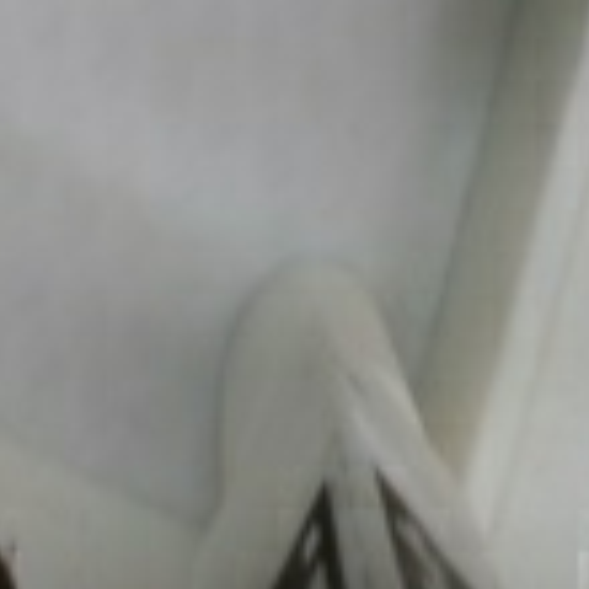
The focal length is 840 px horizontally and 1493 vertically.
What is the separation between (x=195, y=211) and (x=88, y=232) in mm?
18

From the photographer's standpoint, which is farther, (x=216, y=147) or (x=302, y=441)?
(x=216, y=147)

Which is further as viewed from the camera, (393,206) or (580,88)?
(393,206)

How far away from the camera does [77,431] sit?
15.2cm

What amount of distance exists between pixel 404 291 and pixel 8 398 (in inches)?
2.78

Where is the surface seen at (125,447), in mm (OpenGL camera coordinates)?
(-30, -15, -154)

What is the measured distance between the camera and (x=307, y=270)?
5.86 inches

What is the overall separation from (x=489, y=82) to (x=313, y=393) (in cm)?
5.3

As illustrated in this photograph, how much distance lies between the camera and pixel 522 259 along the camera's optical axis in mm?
130

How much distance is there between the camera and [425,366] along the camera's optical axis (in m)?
0.156

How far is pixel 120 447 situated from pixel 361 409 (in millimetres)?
55

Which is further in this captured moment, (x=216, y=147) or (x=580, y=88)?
(x=216, y=147)

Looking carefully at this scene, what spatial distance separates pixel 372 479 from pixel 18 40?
2.87 inches

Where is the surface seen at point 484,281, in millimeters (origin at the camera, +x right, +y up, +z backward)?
(32, 1, -141)

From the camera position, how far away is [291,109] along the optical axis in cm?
14.6

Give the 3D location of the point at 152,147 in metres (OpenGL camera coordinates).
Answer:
(-0.024, 0.014, -0.145)

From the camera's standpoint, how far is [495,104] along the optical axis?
0.489 ft

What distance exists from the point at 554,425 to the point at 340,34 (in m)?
0.051

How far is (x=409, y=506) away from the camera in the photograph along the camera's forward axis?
0.109 m

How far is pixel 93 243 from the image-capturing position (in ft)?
0.481

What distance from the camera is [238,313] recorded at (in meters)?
0.152
